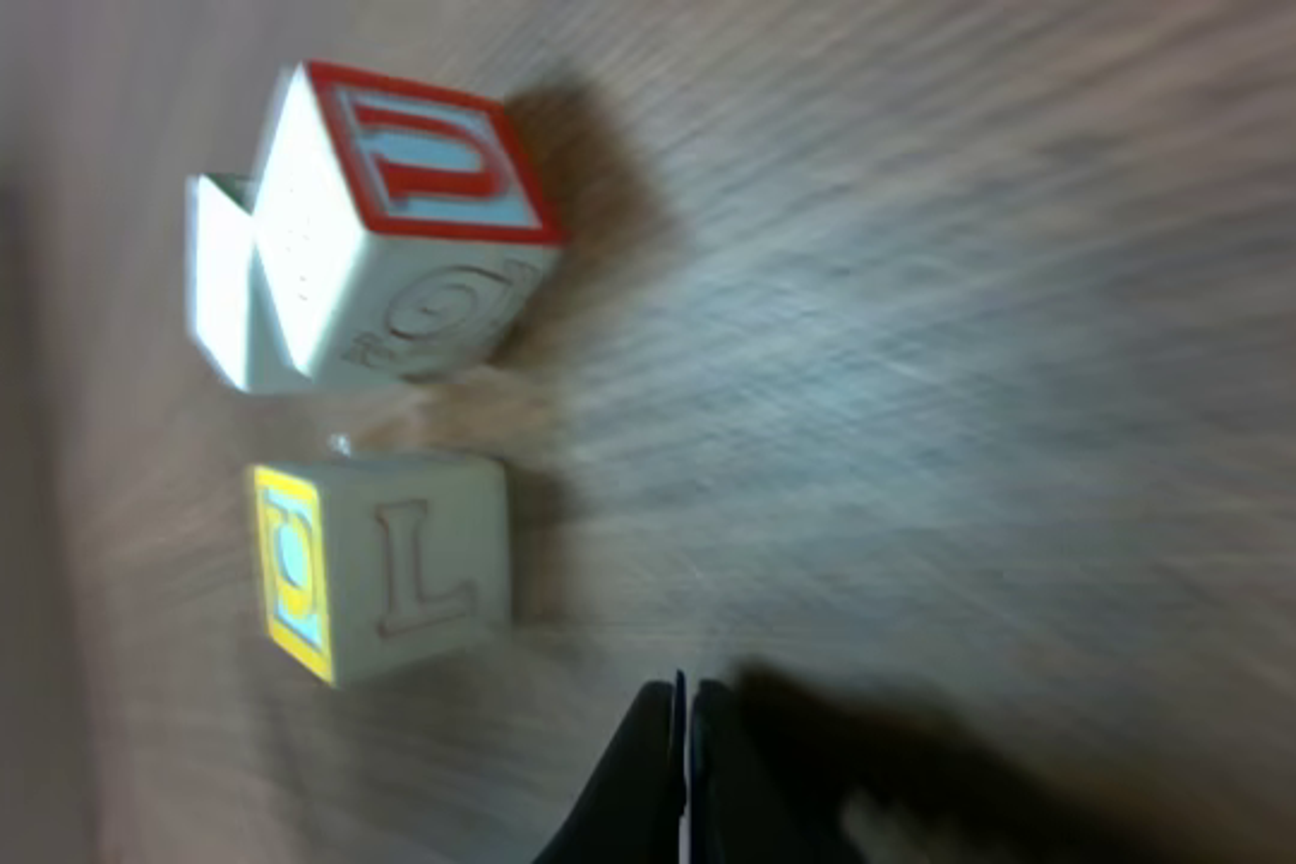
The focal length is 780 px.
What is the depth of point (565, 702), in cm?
12.1
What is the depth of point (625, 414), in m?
0.10
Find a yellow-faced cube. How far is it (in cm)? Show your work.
Position in the image: (385, 529)
Edges: (262, 576), (507, 561)
Size in the image = sqrt((507 - 262)^2 + (576 - 561)^2) = 245 px
Physical size: about 3.9 cm
Distance from the camera = focal length * physical size / size in the image = 780 * 3.9 / 245 = 12.4 cm
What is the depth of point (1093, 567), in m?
0.06
